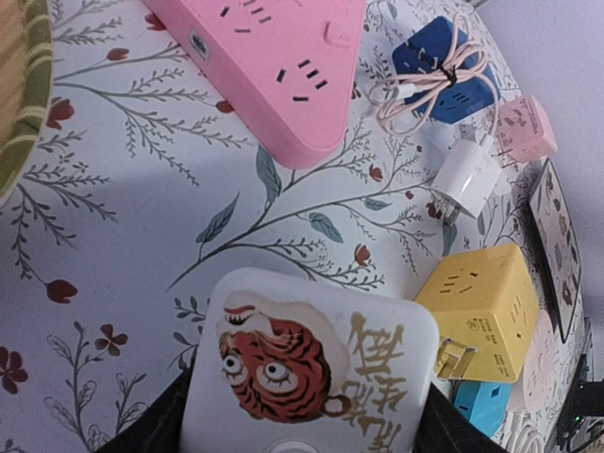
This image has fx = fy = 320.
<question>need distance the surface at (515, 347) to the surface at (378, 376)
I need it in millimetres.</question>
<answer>roughly 124 mm</answer>
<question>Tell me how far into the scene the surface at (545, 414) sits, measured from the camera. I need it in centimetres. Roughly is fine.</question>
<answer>roughly 28 cm</answer>
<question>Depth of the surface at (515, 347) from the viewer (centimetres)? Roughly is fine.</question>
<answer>roughly 14 cm</answer>
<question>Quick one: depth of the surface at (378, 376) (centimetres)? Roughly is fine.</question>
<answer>roughly 7 cm</answer>
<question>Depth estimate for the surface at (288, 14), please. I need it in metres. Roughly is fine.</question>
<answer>roughly 0.13 m</answer>
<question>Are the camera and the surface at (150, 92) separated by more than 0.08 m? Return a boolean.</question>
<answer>true</answer>
